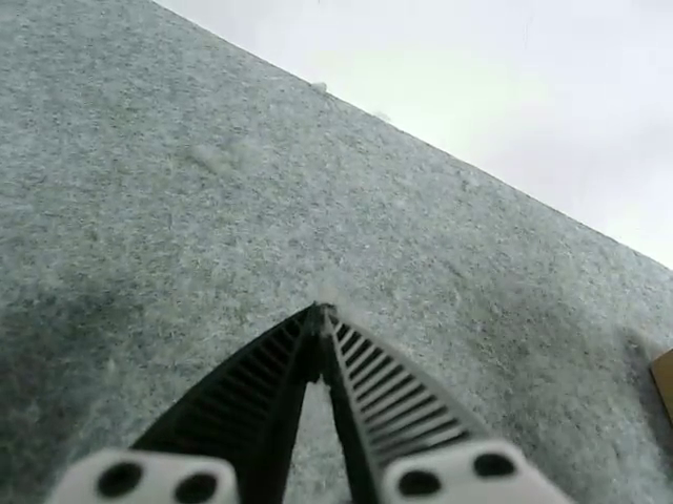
- depth at the spot at (510, 294): 34.7 cm
- estimated depth of the spot at (5, 101): 26.0 cm
- viewer distance to the spot at (233, 68): 38.7 cm
